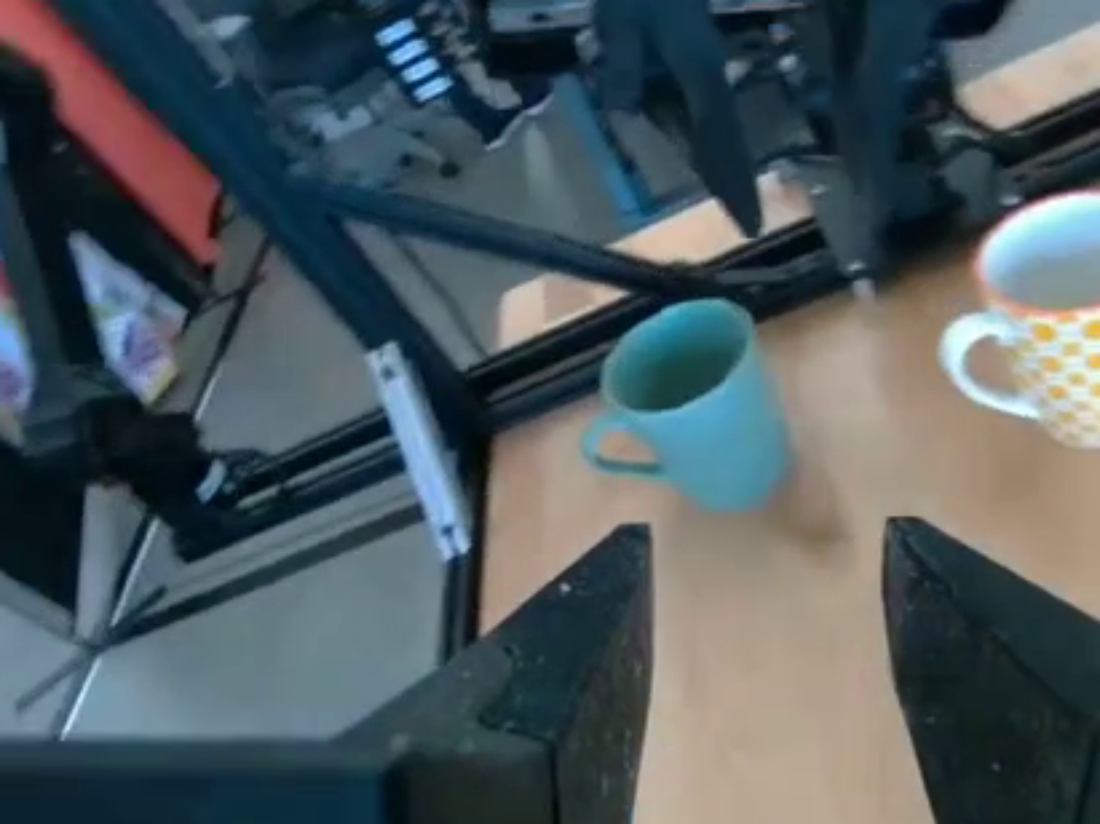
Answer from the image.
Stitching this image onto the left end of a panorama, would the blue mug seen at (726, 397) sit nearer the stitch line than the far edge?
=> Yes
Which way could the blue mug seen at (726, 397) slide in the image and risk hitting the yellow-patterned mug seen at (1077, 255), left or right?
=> Right
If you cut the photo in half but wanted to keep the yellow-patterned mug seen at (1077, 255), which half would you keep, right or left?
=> Right
